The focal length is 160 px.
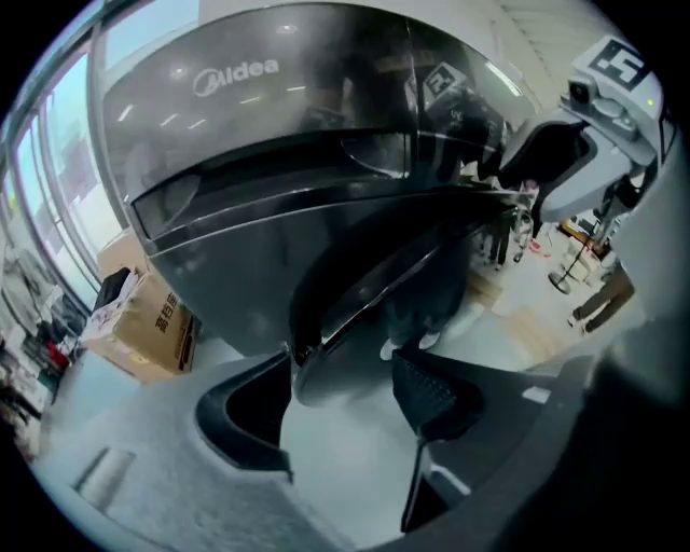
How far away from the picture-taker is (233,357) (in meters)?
0.710

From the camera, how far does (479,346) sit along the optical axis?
0.655 metres

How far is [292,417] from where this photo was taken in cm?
52.3

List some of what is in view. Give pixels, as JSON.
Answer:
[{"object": "cardboard box", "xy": [141, 325]}, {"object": "washing machine", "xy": [271, 141]}]

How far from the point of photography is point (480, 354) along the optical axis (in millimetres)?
627
